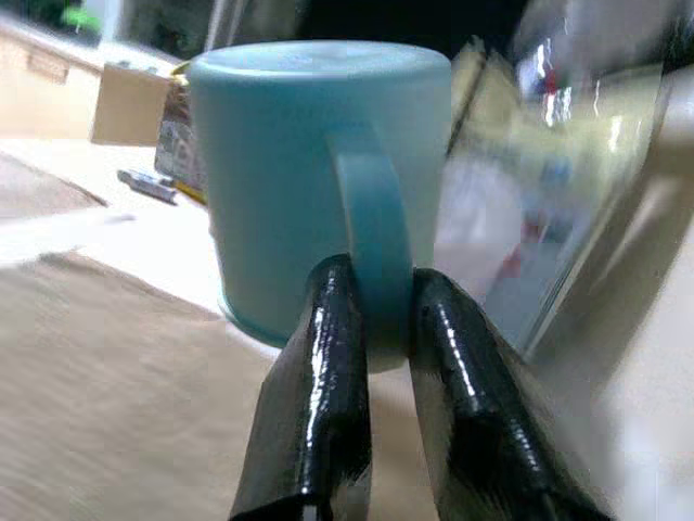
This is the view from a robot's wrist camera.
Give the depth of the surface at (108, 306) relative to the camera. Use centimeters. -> 24.0 cm
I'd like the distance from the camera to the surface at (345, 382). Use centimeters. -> 6.0 cm
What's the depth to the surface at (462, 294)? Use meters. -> 0.079 m
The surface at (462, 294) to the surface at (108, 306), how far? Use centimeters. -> 22.1 cm
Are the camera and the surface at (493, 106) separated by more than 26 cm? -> yes
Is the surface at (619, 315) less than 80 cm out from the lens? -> yes
